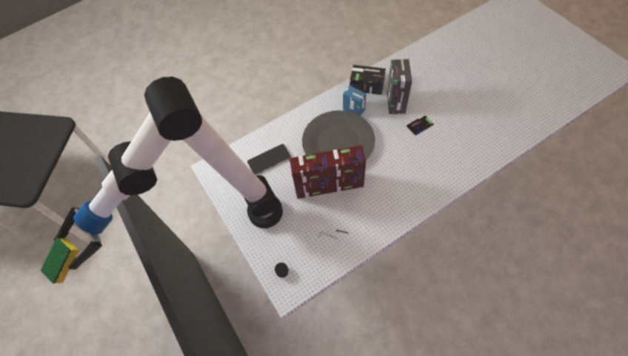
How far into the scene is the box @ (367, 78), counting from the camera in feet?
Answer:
5.0 feet
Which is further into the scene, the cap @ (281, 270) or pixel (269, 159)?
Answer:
pixel (269, 159)
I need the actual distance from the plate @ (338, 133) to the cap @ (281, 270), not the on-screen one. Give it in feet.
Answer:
1.8 feet
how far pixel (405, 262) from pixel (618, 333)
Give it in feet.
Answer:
2.9 feet
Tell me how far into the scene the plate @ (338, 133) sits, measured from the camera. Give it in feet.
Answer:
4.9 feet
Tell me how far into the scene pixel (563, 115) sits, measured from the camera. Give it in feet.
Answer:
4.9 feet
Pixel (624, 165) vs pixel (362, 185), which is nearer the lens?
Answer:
pixel (362, 185)
